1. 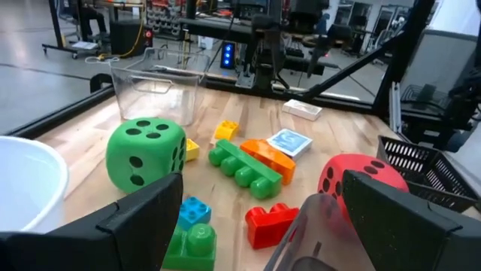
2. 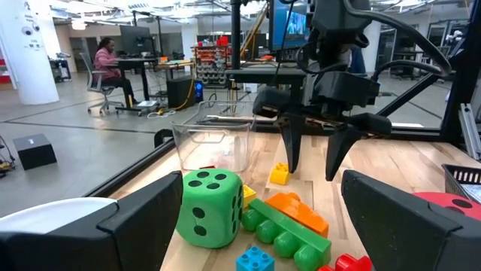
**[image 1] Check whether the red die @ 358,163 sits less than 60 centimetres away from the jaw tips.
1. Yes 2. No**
1.

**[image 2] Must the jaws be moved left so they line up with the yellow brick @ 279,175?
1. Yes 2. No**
2.

